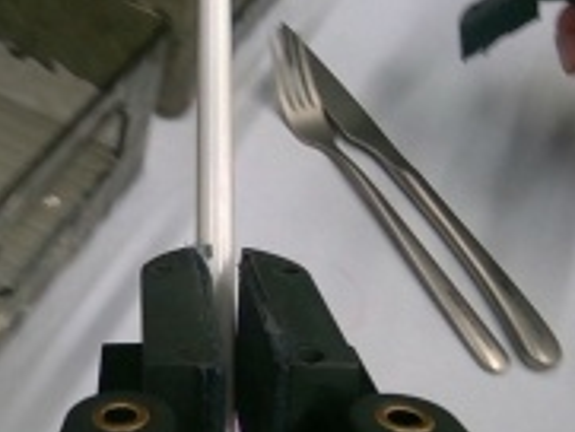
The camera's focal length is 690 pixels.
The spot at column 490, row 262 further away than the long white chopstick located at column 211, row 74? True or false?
true
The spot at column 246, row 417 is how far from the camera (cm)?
9.2
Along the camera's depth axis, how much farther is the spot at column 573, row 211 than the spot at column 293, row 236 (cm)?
6.0
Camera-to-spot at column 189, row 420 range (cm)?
7.7
